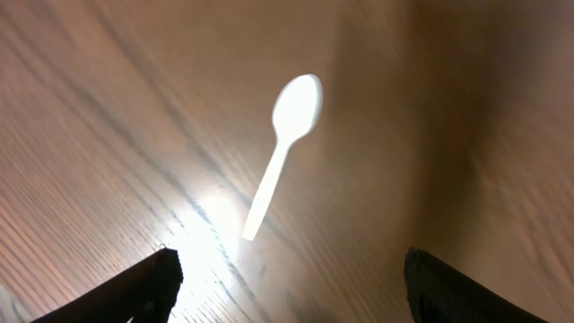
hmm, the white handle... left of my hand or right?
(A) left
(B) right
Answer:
(A)
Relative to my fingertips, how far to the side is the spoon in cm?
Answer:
0.9 cm to the right
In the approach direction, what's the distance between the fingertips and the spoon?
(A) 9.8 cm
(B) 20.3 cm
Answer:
(B)
